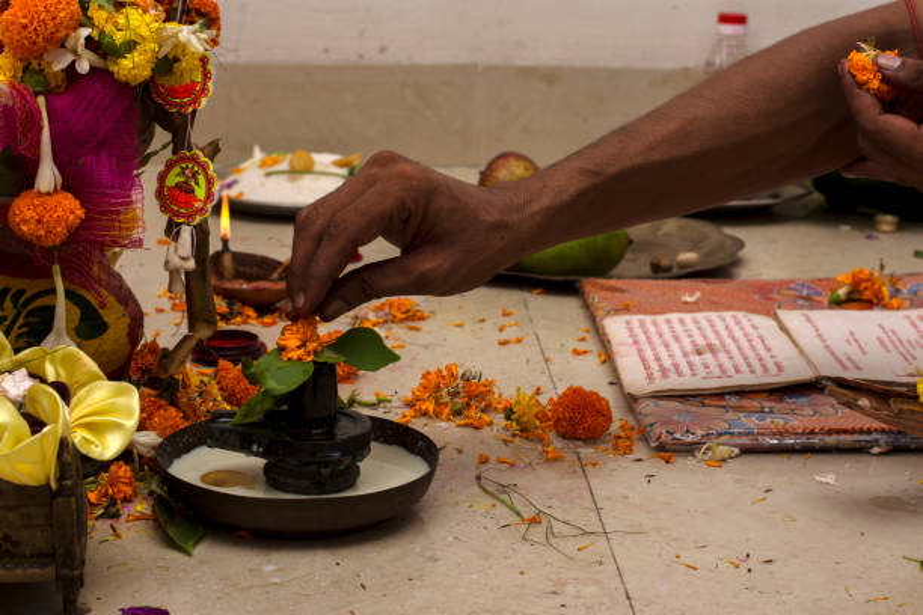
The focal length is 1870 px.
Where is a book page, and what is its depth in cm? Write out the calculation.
Pixel: (703, 353)
Endpoints: (610, 347), (809, 364)
Span in the image = sqrt((809 - 610)^2 + (364 - 347)^2) = 200 px
Actual span: about 16.2 cm
Depth = focal length * actual span / span in the image = 1870 * 16.2 / 200 = 151.5 cm
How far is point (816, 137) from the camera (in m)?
1.494
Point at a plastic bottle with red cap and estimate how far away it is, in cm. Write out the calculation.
Pixel: (727, 41)
Endpoints: (717, 71), (738, 12)
Span in the image = sqrt((738 - 717)^2 + (71 - 12)^2) = 63 px
Actual span: about 7.9 cm
Depth = focal length * actual span / span in the image = 1870 * 7.9 / 63 = 234.5 cm
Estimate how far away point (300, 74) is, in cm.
231.4
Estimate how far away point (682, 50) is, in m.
2.377
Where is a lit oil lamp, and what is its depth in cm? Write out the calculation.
Pixel: (245, 270)
Endpoints: (222, 195), (272, 305)
Span in the image = sqrt((272 - 222)^2 + (305 - 195)^2) = 121 px
Actual span: about 10.8 cm
Depth = focal length * actual span / span in the image = 1870 * 10.8 / 121 = 166.9 cm
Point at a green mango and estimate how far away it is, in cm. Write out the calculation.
Pixel: (579, 257)
Endpoints: (516, 269), (631, 243)
Span in the image = sqrt((631 - 516)^2 + (269 - 243)^2) = 118 px
Actual span: about 11.0 cm
Depth = focal length * actual span / span in the image = 1870 * 11.0 / 118 = 174.3 cm
